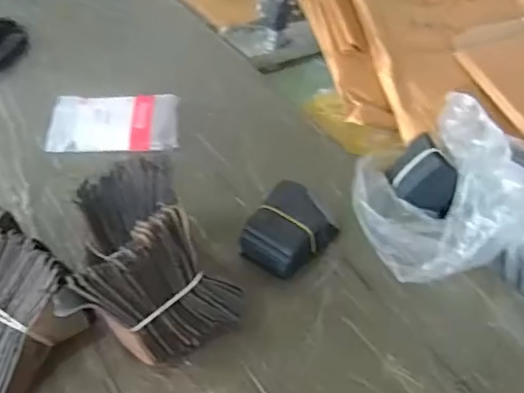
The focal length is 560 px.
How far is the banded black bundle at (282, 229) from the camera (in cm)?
64.2
